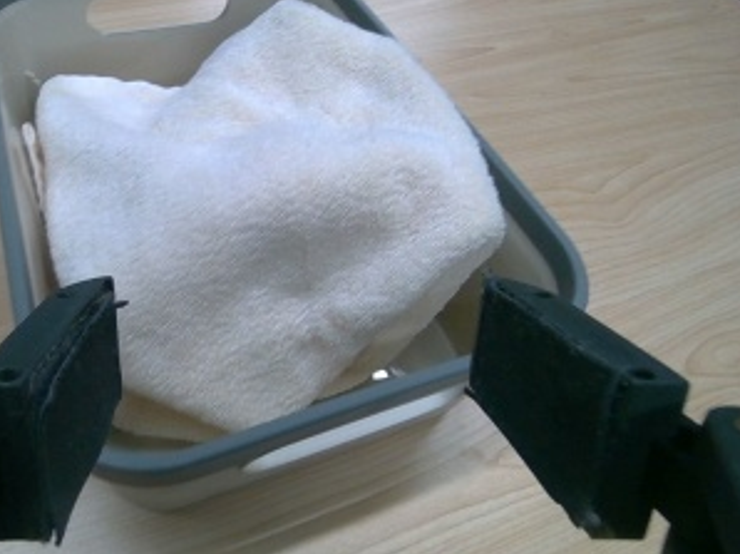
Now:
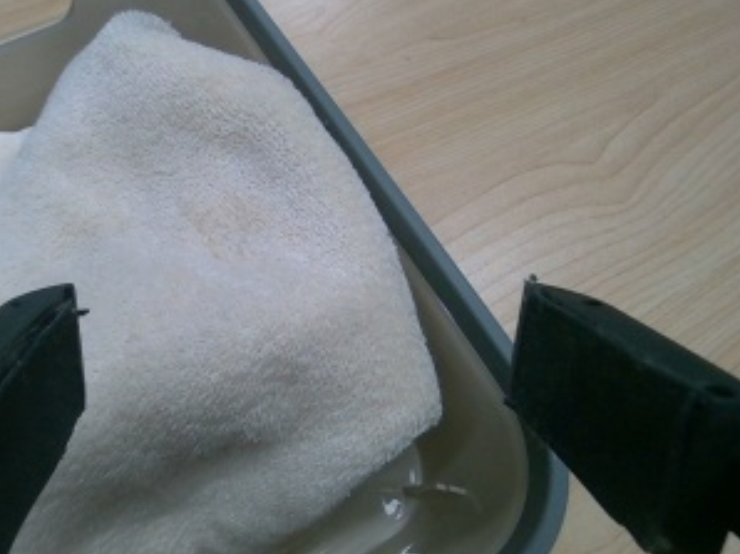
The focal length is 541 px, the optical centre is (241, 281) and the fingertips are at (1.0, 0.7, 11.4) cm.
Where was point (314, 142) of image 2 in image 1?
[422, 77]
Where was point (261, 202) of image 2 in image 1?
[383, 109]
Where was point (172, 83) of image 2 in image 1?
[326, 35]
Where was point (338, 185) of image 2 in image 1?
[439, 99]
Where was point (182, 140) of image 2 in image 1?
[328, 71]
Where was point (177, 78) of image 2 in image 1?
[330, 32]
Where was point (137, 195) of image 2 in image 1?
[291, 103]
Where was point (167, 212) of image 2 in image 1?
[314, 111]
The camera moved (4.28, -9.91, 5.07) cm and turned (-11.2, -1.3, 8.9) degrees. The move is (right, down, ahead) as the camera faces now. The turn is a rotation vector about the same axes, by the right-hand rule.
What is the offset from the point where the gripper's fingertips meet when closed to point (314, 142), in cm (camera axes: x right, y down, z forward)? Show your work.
Same point in image 1: (422, 77)
Lens distortion: small
Without the rotation = (422, 77) rotated by (11.2, 1.3, -8.9) degrees = (409, -88)
Shift in y = -88 - 142 = -230 px
Pixels from centre = -88 - 281 = -369 px
Depth = (focal length · move down - pixels from centre · move ahead) / shift = (541 · (-9.91) - (-369) · 5.07) / (-230) = (-5361.31 - (-1870.83)) / (-230) = -3490.48 / (-230) = 15.2 cm
Right of the camera = (x - centre x) · depth / focal length = (314 - 241) · 15.2 / 541 = 2.1 cm
Down from the camera = (y - centre y) · depth / focal length = (142 - 281) · 15.2 / 541 = -3.9 cm
From the fingertips = (right, down, depth) - fingertips = (2.1, -3.9, 15.2) - (1.0, 0.7, 11.4) = (1.1, -4.6, 3.8) cm
Between the fingers? no
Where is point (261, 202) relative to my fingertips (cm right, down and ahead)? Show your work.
Same point in image 1: (383, 109)
Lens distortion: small
Without the rotation = (383, 109) rotated by (11.2, 1.3, -8.9) degrees = (370, -42)
Shift in y = -42 - 202 = -244 px
Pixels from centre = -42 - 281 = -323 px
Depth = (focal length · move down - pixels from centre · move ahead) / shift = (541 · (-9.91) - (-323) · 5.07) / (-244) = (-5361.31 - (-1637.61)) / (-244) = -3723.7 / (-244) = 15.3 cm
Right of the camera = (x - centre x) · depth / focal length = (261 - 241) · 15.3 / 541 = 0.6 cm
Down from the camera = (y - centre y) · depth / focal length = (202 - 281) · 15.3 / 541 = -2.2 cm
From the fingertips = (right, down, depth) - fingertips = (0.6, -2.2, 15.3) - (1.0, 0.7, 11.4) = (-0.4, -2.9, 3.9) cm
Between the fingers? no
